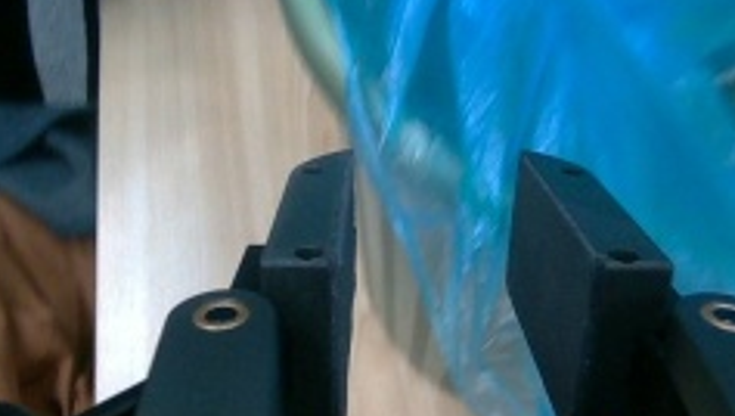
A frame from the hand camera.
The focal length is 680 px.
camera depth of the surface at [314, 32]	148 mm
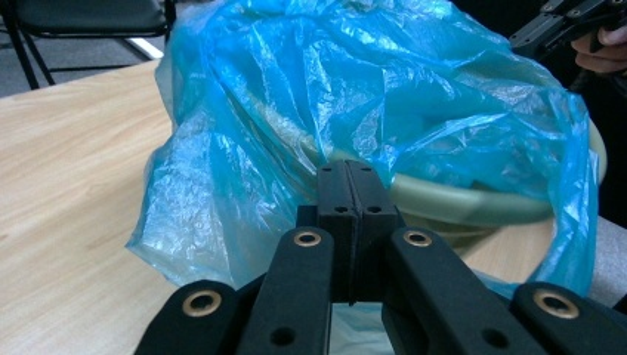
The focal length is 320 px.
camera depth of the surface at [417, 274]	62 mm
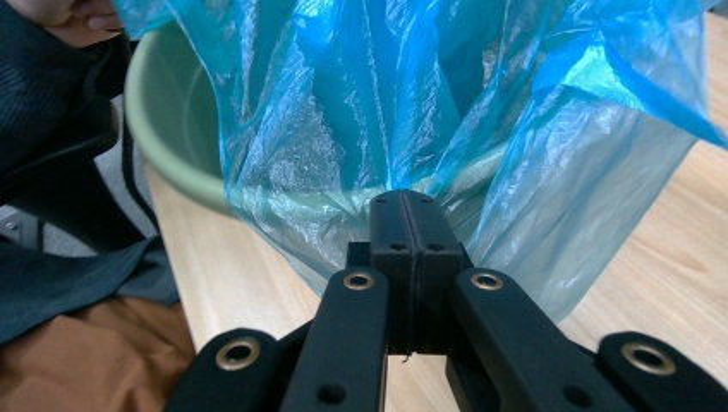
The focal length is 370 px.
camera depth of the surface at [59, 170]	379 mm
